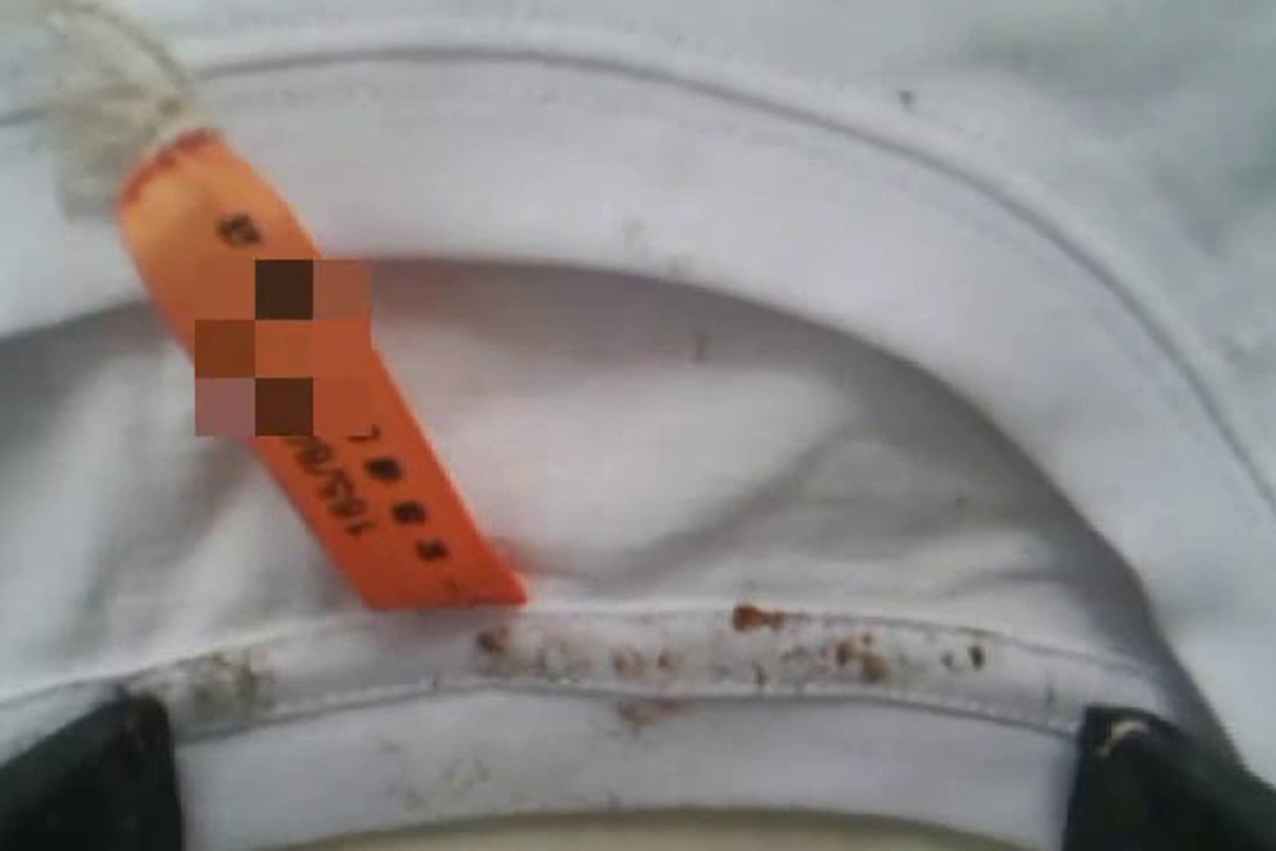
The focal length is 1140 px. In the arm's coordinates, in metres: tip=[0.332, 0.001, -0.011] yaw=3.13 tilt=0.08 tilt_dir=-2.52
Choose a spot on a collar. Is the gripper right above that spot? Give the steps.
Collar: at (646, 722)
Spot straight below the gripper: (630, 771)
Error right in the image ≈ 0.002 m
Error up in the image ≈ 0.006 m
Image right, in the arm's axes = (cos(yaw), sin(yaw)) = (cos(3.13), sin(3.13)) = (-1.000, 0.012)
Image up, in the arm's axes = (-sin(yaw), cos(yaw)) = (-0.012, -1.000)
Move = error right × image right + error up × image up = 0.002 × (-1.000, 0.012) + 0.006 × (-0.012, -1.000) = (-0.002, -0.006) m
New position = tip + move = (0.332, 0.001) + (-0.002, -0.006) = (0.330, -0.005) m
Length of the move = √((-0.002)² + (-0.006)²) = 0.006 m
Lined up (within 0.02 m)? 0.006 < 0.02, so yes
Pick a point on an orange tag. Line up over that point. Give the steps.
Orange tag: at (309, 386)
Spot straight below the gripper: (630, 771)
Error right in the image ≈ -0.029 m
Error up in the image ≈ 0.045 m
Image right, in the arm's axes = (cos(yaw), sin(yaw)) = (cos(3.13), sin(3.13)) = (-1.000, 0.012)
Image up, in the arm's axes = (-sin(yaw), cos(yaw)) = (-0.012, -1.000)
Move = error right × image right + error up × image up = -0.029 × (-1.000, 0.012) + 0.045 × (-0.012, -1.000) = (0.028, -0.045) m
New position = tip + move = (0.332, 0.001) + (0.028, -0.045) = (0.360, -0.044) m
Length of the move = √(0.028² + (-0.045)²) = 0.053 m
Lined up before moving (within 0.02 m)? 0.053 ≥ 0.02, so no
